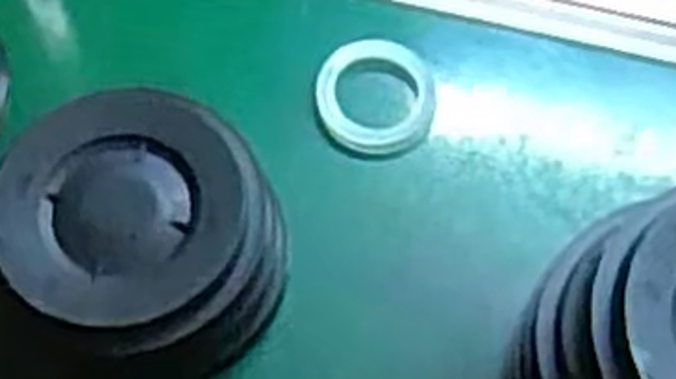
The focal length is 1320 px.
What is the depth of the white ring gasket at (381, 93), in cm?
64.0
